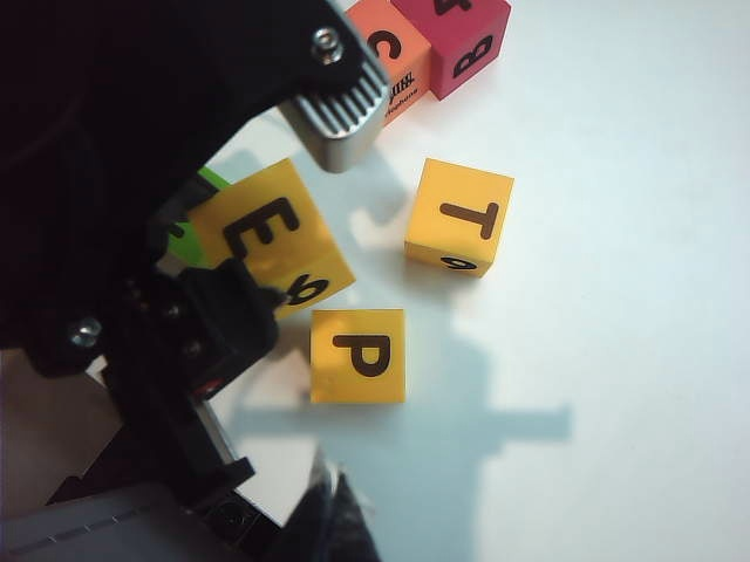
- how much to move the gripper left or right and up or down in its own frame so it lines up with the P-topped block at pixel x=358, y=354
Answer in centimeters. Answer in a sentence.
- The sideways and vertical offset from the gripper's axis to the P-topped block at pixel x=358, y=354 is 0.7 centimetres to the left and 10.2 centimetres down.
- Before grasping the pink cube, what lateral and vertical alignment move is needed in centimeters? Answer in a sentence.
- The move is 5.1 centimetres to the right and 4.3 centimetres up.
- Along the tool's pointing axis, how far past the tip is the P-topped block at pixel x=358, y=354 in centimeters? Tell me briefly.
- 16.0 centimetres along the approach axis.
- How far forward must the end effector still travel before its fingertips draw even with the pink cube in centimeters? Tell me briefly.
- 28.0 centimetres forward.
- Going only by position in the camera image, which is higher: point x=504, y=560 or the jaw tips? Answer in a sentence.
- The jaw tips are higher in the camera image.
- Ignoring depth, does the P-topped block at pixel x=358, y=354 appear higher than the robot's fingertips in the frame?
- Yes.
